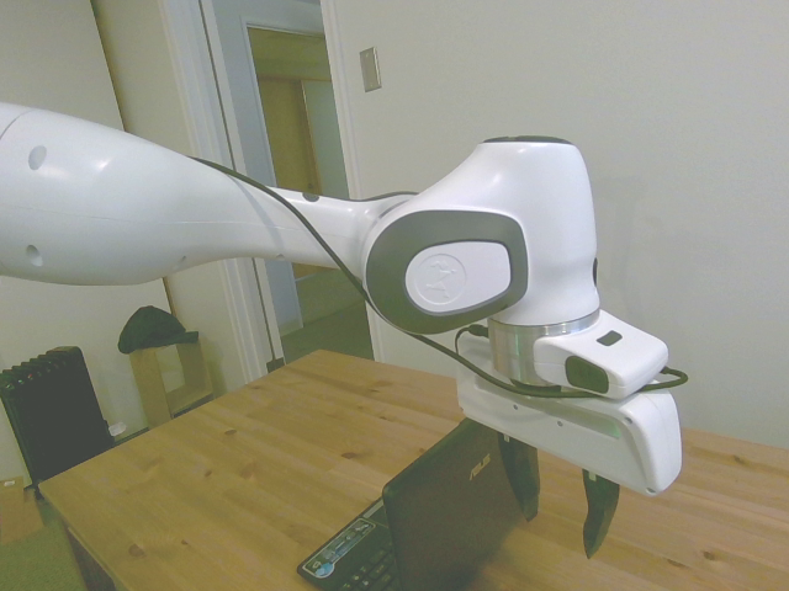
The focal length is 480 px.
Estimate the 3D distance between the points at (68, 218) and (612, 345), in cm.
35.1
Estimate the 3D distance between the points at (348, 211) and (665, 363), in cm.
27.2
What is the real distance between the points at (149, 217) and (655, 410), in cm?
34.8
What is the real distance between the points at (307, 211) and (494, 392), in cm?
22.8
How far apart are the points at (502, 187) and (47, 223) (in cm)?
27.4
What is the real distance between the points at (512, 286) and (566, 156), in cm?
9.4
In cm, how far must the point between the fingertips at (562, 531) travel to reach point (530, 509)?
3.4
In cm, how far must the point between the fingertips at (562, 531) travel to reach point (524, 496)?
4.2
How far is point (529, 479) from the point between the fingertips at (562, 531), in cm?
5.1
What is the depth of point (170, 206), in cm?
31.4
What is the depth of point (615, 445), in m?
0.341
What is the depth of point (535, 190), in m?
0.319
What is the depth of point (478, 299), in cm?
31.5
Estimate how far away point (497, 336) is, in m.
0.370
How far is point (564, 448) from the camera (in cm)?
38.2
